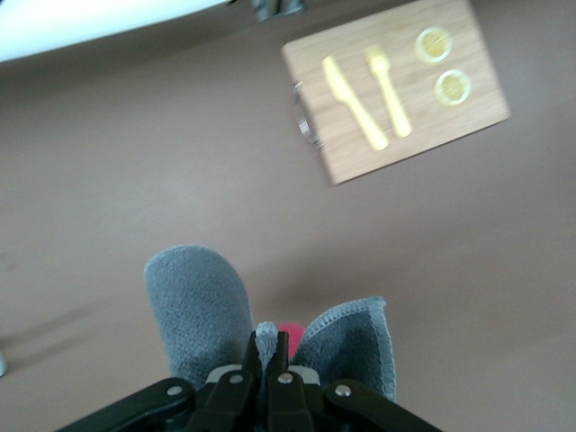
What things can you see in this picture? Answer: A board with a knife, fork and two lemon slices on it, a grey-blue cloth, and black gripper jaws.
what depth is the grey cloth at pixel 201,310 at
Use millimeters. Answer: 174
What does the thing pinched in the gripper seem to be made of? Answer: It seems to be made of soft, fuzzy fabric.
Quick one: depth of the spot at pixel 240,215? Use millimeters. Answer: 563
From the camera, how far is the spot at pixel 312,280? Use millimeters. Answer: 576
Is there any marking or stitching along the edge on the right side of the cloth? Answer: Yes, a lighter stitched border runs along its edge.
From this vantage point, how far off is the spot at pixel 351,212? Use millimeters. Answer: 588
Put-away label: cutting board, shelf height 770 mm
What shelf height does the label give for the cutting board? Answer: 770 mm
